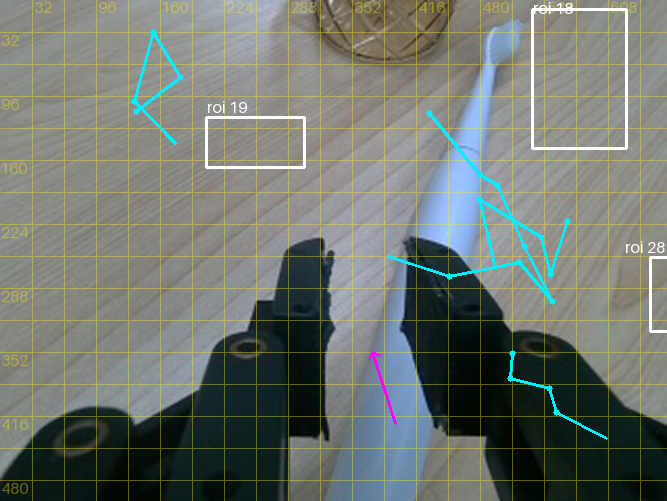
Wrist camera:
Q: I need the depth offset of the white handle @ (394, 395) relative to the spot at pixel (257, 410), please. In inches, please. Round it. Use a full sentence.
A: Seen from the camera, the white handle @ (394, 395) lies further off than the spot at pixel (257, 410) by about 4 inches.
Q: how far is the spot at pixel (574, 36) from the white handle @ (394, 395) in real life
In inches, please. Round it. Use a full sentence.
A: The direct distance between the white handle @ (394, 395) and the spot at pixel (574, 36) works out to 8 inches.
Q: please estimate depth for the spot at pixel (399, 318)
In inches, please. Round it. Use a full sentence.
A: Along the camera's viewing axis, the spot at pixel (399, 318) is 7 inches out.
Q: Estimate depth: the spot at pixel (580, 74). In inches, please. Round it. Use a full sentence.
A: Looking through the camera, the spot at pixel (580, 74) is about 9 inches away.
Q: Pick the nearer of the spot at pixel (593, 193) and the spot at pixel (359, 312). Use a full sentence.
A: Comparing the spot at pixel (593, 193) with the spot at pixel (359, 312), the nearer to the camera is the spot at pixel (359, 312).
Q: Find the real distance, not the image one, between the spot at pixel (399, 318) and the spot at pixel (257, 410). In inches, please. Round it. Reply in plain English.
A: Straight-line distance, the spot at pixel (399, 318) to the spot at pixel (257, 410): 5 inches.
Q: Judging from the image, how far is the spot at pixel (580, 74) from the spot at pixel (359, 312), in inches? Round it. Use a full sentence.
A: The distance separating the spot at pixel (580, 74) and the spot at pixel (359, 312) is roughly 7 inches.
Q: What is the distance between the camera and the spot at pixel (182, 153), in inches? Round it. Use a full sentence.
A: By my estimate, the spot at pixel (182, 153) is 8 inches from the camera.
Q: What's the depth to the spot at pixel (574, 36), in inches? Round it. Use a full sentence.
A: From where the picture was taken, the spot at pixel (574, 36) is about 9 inches away.
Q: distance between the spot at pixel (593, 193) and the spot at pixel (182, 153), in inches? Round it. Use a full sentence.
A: A straight line from the spot at pixel (593, 193) to the spot at pixel (182, 153) would be 7 inches long.
